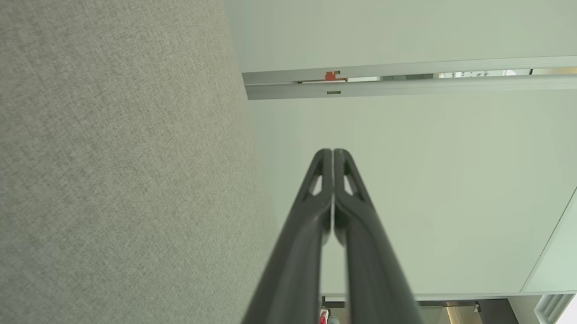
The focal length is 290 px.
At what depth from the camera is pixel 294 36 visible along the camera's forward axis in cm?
66.8

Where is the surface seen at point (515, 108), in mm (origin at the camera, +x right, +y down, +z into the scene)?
(588, -137, 677)

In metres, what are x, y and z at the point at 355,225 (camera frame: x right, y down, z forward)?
(0.017, 0.016, 0.073)

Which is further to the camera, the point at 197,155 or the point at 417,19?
the point at 417,19

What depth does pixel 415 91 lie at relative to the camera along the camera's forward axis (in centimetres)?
69.7

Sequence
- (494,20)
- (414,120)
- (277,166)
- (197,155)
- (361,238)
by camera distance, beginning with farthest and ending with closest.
(277,166) → (414,120) → (494,20) → (197,155) → (361,238)

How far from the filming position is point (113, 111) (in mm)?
191

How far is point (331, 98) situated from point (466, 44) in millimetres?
342

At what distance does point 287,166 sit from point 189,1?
0.66 m

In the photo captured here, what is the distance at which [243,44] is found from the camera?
70.1 cm

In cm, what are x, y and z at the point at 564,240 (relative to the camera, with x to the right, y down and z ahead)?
(100.3, 29.5, 94.4)

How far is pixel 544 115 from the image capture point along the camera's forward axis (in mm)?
673

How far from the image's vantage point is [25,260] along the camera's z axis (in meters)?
0.15

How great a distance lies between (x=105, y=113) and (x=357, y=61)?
1.977 ft

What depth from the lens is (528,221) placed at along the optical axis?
899mm

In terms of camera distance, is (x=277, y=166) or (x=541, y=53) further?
(x=277, y=166)

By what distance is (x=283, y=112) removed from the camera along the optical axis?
79.7cm

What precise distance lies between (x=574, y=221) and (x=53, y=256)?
4.369 ft

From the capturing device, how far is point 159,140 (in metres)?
0.23

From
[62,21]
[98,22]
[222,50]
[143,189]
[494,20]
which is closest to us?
[62,21]

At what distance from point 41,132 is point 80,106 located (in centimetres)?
2.6

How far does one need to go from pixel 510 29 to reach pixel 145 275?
2.580 ft

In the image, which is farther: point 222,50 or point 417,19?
point 417,19
